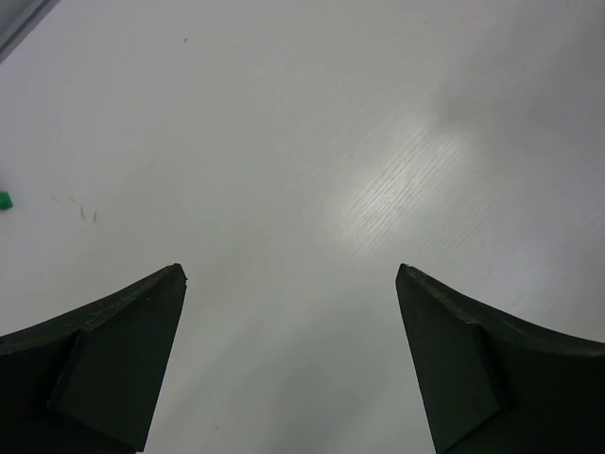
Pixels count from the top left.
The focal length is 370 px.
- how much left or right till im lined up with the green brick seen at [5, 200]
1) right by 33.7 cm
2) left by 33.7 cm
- 2)
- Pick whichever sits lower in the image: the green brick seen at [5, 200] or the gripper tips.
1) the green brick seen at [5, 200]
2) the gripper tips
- 2)
